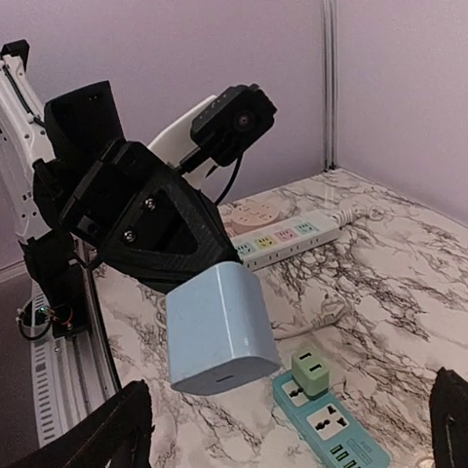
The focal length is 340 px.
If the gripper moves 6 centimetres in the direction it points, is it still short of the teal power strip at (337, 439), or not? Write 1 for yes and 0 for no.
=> 1
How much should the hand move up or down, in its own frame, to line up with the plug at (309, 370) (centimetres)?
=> Move the gripper 17.5 centimetres down.
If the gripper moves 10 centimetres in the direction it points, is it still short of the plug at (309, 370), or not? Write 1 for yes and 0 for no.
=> 1
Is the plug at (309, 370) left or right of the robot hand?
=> From what I can see, right.
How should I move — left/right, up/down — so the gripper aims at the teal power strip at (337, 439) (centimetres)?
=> Approximately 5.3 centimetres right and 22.5 centimetres down.
